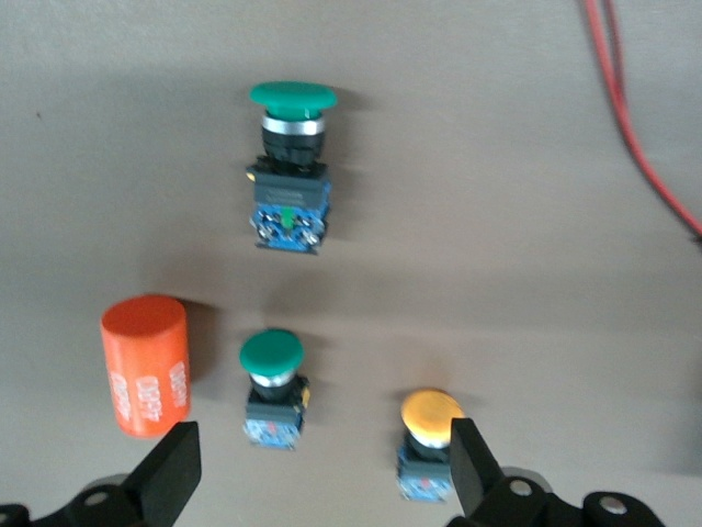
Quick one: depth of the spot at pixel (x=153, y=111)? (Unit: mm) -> 217
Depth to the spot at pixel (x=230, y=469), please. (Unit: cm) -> 34.5
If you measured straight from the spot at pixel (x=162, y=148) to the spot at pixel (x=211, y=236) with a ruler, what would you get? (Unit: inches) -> 2.1
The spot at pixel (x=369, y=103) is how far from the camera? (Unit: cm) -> 20.7
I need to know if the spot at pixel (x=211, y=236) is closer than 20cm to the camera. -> no
